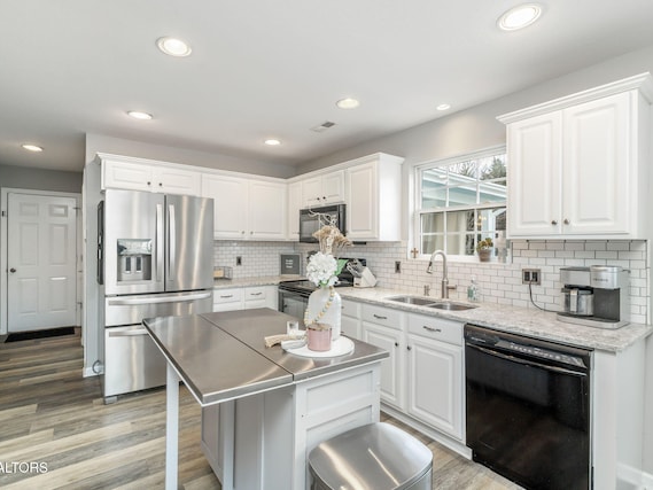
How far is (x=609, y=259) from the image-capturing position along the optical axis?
7.20ft

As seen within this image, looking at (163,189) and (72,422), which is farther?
(163,189)

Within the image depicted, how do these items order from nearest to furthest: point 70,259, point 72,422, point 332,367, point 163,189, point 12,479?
1. point 332,367
2. point 12,479
3. point 72,422
4. point 163,189
5. point 70,259

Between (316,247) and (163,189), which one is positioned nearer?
(163,189)

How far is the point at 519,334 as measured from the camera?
1.98 metres

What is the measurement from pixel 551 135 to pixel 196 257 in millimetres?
3037

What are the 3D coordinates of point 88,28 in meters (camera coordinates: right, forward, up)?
(-1.27, 1.78, 1.16)

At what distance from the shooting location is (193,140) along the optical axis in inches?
147

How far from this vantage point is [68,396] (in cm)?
299

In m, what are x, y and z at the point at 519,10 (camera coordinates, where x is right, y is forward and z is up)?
(0.93, 1.72, 1.14)

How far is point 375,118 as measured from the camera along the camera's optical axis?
318 cm

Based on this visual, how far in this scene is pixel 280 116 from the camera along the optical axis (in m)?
3.10

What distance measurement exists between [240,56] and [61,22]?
923 mm

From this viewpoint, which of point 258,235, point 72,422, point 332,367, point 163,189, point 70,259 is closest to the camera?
point 332,367

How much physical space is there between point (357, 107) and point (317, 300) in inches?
78.2

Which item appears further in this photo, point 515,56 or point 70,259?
point 70,259

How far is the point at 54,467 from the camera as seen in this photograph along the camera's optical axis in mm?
2039

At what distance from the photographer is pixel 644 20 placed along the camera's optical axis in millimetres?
1842

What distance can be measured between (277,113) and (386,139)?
1.26m

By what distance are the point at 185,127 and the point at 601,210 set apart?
11.0 ft

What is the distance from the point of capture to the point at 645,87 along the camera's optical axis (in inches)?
74.7

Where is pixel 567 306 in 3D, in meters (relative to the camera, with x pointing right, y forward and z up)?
(1.45, 2.16, -0.38)

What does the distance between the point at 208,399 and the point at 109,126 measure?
10.7 ft
